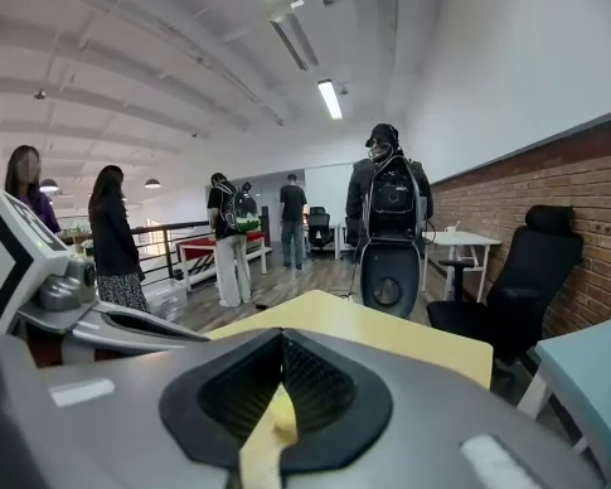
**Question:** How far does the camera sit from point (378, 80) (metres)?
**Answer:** 2.442 metres.

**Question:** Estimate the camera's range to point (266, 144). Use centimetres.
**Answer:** I'd say 455.0 centimetres.

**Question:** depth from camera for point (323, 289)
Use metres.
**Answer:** That's 2.574 metres.

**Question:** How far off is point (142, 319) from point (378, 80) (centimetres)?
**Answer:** 384.1 centimetres or so.

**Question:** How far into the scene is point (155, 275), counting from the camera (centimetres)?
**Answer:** Depth: 228.4 centimetres.

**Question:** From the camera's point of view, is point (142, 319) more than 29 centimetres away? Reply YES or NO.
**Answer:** NO.

